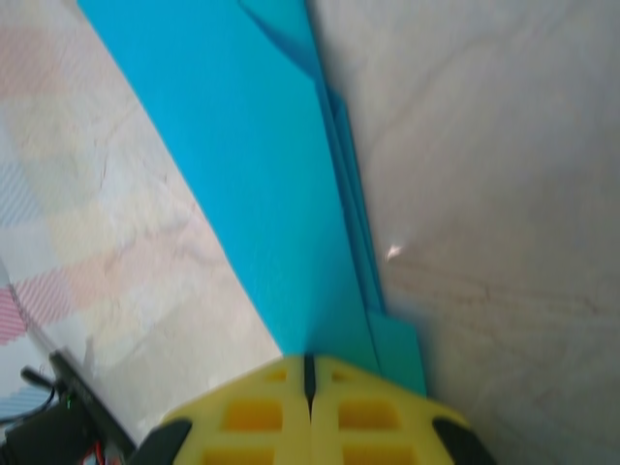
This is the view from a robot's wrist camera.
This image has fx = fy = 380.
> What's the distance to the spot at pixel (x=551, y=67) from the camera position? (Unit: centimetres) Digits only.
4.3
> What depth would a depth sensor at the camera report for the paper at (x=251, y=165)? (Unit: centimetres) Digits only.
8.1
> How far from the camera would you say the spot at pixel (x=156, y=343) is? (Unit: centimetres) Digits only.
17.6
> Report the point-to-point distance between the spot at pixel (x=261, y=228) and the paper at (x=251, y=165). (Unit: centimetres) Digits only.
1.4
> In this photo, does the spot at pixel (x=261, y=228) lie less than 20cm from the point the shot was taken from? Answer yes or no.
yes
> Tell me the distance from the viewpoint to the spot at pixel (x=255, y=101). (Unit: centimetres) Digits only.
7.3
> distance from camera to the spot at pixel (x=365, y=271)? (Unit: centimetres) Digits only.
7.2
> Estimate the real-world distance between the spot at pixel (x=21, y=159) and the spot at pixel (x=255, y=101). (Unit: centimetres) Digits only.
22.9
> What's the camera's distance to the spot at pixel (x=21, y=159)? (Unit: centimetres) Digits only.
23.2
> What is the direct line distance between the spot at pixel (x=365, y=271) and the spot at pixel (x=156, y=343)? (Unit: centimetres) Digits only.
13.9
